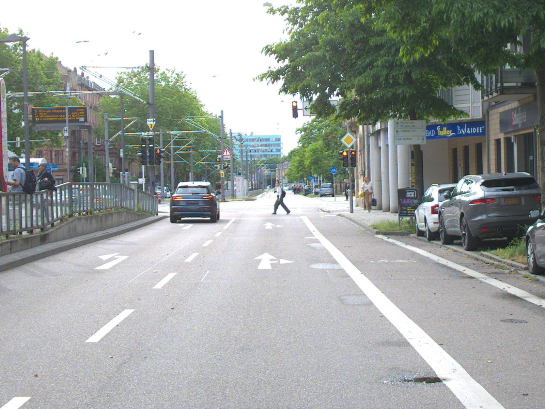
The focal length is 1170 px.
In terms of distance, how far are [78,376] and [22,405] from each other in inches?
47.4

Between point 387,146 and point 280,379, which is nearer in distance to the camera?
point 280,379

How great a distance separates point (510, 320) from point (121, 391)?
228 inches

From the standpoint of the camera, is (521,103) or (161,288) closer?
(161,288)

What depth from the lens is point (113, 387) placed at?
8.51m

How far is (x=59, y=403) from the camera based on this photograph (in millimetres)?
7940

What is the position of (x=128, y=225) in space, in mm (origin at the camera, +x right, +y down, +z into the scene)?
(-4589, 673, 37311)

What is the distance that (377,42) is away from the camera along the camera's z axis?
36.0 m

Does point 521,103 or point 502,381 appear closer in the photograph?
point 502,381

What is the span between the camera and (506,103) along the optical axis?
4669cm

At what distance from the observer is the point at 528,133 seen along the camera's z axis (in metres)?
42.3

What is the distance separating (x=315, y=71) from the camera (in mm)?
36137

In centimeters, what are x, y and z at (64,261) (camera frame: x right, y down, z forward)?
(-402, 110, 2259)

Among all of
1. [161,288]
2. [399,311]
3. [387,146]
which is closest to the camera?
[399,311]

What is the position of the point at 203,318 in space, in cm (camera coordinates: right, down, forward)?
(-78, 128, 1315)

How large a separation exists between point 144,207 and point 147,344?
3408cm

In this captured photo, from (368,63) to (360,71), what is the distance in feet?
11.4

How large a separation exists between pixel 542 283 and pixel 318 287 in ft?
11.7

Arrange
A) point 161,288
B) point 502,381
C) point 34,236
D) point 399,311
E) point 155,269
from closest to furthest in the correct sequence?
1. point 502,381
2. point 399,311
3. point 161,288
4. point 155,269
5. point 34,236

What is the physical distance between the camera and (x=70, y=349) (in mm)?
10544

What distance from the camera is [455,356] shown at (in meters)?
10.1

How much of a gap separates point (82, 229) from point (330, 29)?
10374mm

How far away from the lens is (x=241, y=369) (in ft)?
31.2
